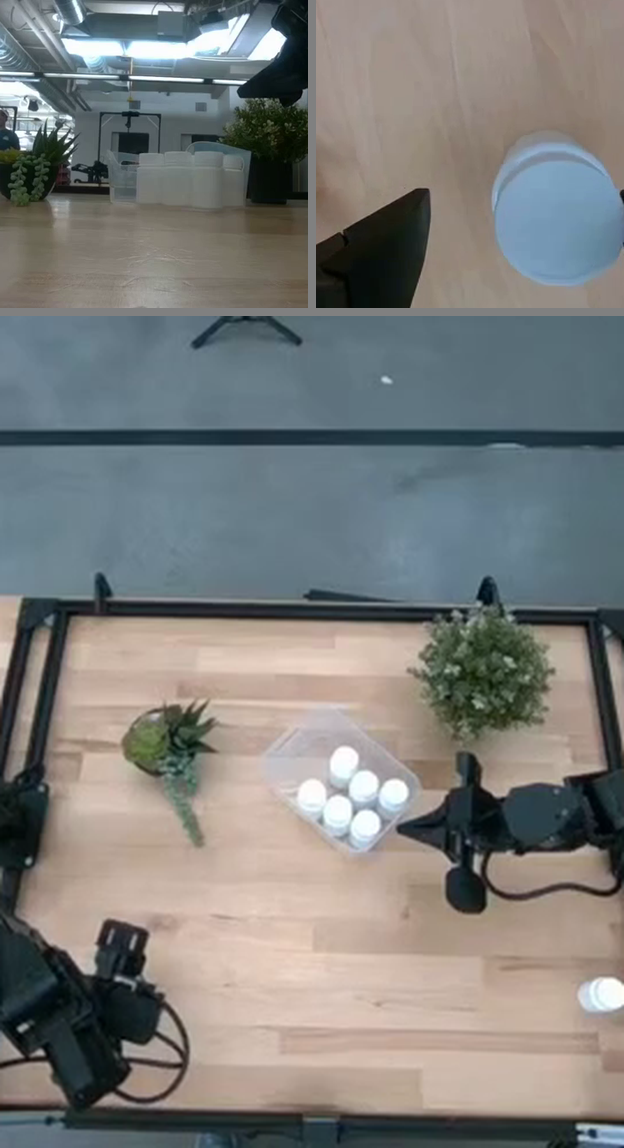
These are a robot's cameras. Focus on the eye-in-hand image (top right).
Input: If you stretched a string from the upright pill bottle at pixel [558, 222] straight to the surface at [623, 167], how long would it be (cm)?
Output: 8.0 cm
Input: What's the distance from my viewpoint to the surface at [489, 270] (cm)?
Output: 17.5 cm
Input: In this picture, how far from the camera is the upright pill bottle at pixel [558, 222] (cm)?
Output: 9.5 cm
Input: Could you figure out which of the surface at [596, 257] and the surface at [608, 23] is farther away?
Output: The surface at [608, 23]
Input: Where along the depth axis is the surface at [604, 233], counting from the camera (cm)?
Output: 9.4 cm
Input: Estimate, in the real 3D scene, the distance from the surface at [604, 233] to the surface at [502, 69]. In cm, please.
Output: 9.2 cm
Input: What's the camera's distance to the surface at [620, 66] (cm)?
Output: 15.4 cm
Input: Is the surface at [623, 167] in excess of 8 cm from the lens?
Output: Yes
